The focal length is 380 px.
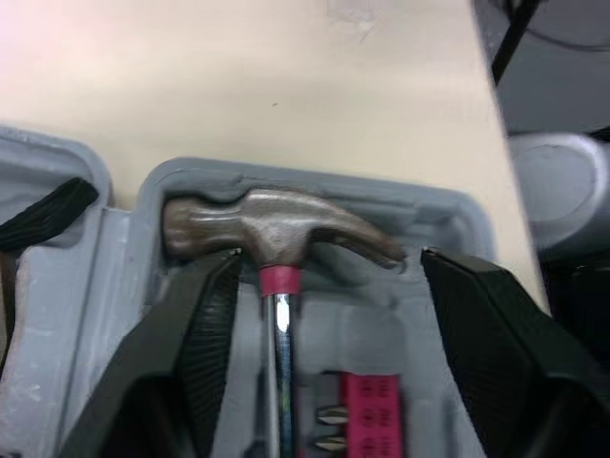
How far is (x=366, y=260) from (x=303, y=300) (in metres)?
0.03

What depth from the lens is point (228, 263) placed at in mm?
98

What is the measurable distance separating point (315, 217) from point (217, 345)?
0.198 ft

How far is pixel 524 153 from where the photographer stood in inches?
10.81

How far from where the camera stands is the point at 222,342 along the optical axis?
8.5cm

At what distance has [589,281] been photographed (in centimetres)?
24.3

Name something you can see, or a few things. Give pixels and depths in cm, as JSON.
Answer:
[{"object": "hammer", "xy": [277, 230], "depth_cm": 12.5}, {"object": "pink bit holder", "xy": [367, 411], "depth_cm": 11.5}]

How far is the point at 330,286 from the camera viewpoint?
0.426ft

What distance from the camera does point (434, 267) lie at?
0.353 ft

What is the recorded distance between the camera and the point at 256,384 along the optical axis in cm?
11.3

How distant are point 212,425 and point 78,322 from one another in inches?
2.45

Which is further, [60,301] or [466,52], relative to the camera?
[466,52]

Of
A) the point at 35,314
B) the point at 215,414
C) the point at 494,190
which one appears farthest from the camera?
the point at 494,190

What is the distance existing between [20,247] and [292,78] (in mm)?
118

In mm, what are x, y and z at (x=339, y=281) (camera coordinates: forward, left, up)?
(130, -13, -18)

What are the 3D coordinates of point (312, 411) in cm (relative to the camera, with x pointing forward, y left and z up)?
(11.4, -0.3, -5.6)

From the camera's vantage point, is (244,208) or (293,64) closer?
(244,208)

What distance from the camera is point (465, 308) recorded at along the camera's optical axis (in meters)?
0.08
